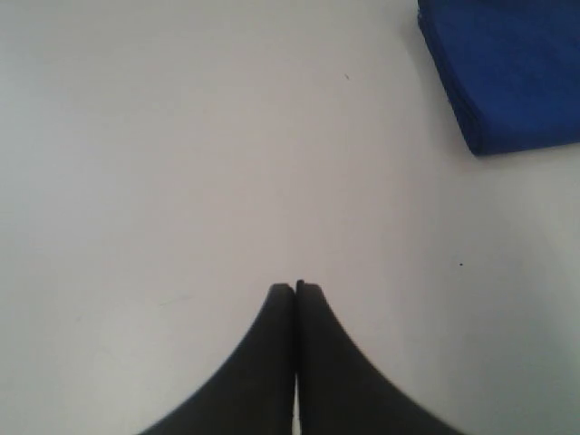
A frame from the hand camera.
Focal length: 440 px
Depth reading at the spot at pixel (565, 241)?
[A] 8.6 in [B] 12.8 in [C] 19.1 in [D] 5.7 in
B

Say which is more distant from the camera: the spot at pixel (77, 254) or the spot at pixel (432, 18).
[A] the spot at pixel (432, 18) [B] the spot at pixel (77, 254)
A

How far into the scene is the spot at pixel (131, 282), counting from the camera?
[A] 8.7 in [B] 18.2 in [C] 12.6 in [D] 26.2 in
C

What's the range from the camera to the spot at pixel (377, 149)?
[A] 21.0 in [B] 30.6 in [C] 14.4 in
C

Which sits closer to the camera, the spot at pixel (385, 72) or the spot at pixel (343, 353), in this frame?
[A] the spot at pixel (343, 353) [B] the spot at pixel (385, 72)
A

